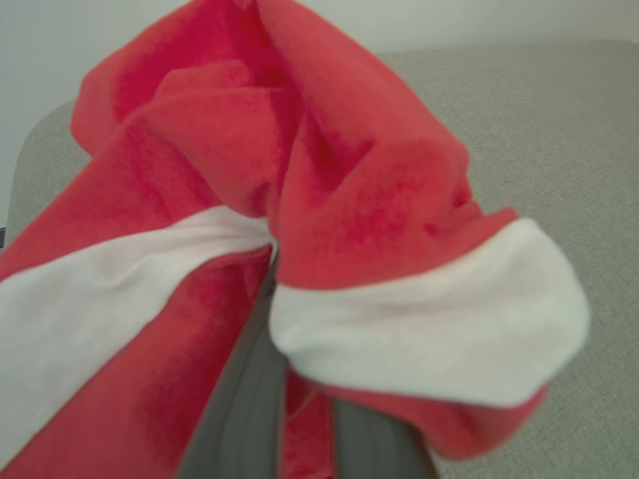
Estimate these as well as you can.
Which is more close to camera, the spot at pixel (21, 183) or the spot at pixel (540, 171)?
The spot at pixel (21, 183).
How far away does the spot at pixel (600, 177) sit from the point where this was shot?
30.1 centimetres.
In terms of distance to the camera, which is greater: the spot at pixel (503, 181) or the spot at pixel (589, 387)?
The spot at pixel (503, 181).
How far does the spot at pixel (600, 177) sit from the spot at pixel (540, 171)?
5.7 centimetres.
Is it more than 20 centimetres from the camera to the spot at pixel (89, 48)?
Yes.
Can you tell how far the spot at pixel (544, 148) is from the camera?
31.1 centimetres.
